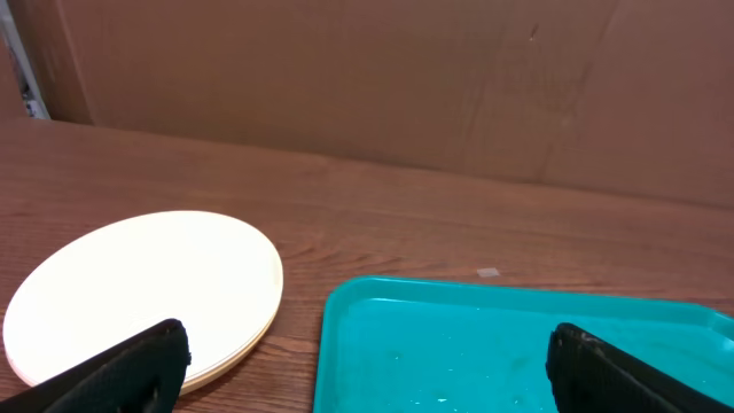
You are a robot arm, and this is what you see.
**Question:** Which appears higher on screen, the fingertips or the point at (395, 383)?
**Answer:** In the 2D image, the fingertips appear higher than the point at (395, 383).

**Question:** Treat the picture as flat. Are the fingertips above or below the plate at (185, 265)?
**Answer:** The fingertips appear below the plate at (185, 265) in the picture.

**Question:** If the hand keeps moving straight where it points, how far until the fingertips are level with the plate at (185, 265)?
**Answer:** It's 8.5 in.

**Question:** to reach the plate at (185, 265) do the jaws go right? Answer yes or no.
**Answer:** no

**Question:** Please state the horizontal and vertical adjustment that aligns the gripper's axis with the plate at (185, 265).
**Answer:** It's 6.7 in left and 5.1 in down in the gripper's frame.

